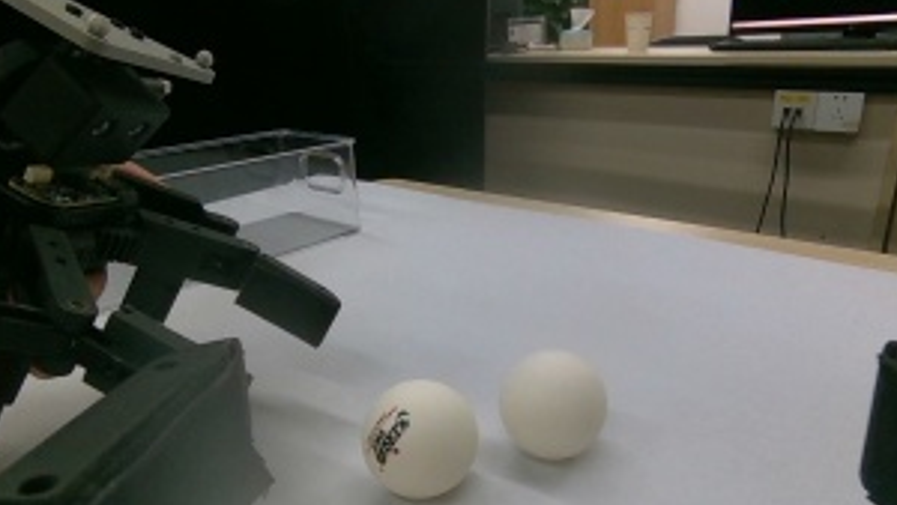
width of the white ping-pong ball seen at (551,389) ... 37 millimetres
